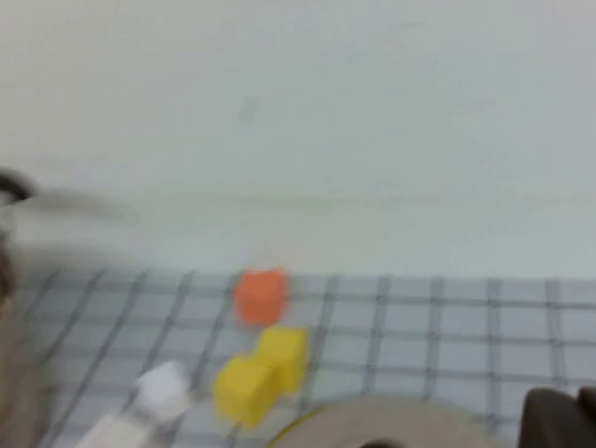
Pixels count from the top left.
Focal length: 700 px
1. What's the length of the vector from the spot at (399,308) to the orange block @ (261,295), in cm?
12.6 centimeters
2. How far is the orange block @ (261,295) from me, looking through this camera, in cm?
61.8 centimeters
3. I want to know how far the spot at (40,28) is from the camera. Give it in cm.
57.3 centimeters
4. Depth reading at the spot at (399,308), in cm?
63.1 centimeters
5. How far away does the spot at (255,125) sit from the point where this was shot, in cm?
59.3 centimeters
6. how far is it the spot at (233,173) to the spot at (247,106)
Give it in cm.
7.0 centimeters
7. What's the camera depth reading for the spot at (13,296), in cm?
50.9 centimeters
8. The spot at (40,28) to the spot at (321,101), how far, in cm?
23.3 centimeters
